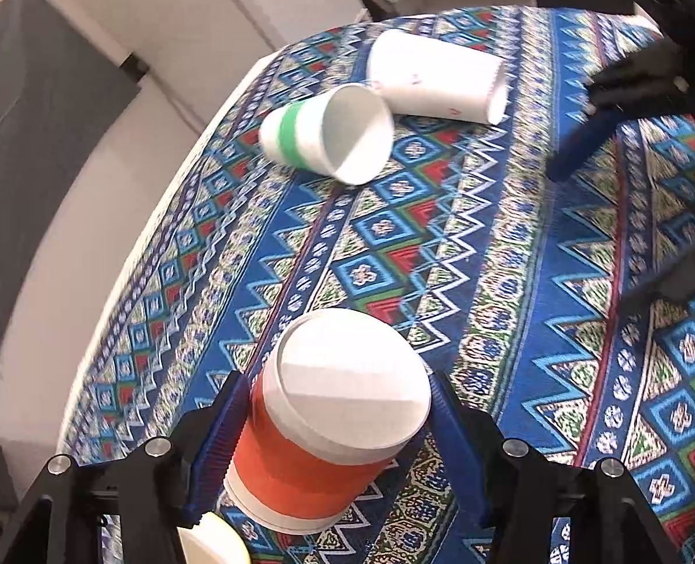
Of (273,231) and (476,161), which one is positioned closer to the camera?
(476,161)

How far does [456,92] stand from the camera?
0.214 meters

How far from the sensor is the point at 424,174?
9.63 inches

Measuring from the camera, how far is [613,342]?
0.146 m

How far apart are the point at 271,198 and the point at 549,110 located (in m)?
0.246

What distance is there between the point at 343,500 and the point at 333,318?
7.1 cm

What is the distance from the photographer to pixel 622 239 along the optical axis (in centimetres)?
16.4

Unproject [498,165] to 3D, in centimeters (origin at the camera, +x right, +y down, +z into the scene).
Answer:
(10.3, -7.9, 21.8)

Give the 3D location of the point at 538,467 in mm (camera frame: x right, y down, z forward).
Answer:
(44, 42, 65)

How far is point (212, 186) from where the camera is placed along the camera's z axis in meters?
0.361

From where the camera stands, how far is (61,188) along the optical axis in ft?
2.377

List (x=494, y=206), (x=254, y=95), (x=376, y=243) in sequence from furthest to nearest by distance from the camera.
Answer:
(x=254, y=95)
(x=376, y=243)
(x=494, y=206)

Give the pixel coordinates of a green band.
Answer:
(289, 134)

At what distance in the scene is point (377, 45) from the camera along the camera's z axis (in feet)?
0.745

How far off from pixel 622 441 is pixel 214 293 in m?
0.299

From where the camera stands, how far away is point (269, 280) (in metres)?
0.263

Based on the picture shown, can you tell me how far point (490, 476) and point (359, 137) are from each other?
267mm

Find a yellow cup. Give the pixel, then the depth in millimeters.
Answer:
(214, 560), 153 millimeters

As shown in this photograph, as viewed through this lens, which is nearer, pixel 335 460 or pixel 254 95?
pixel 335 460
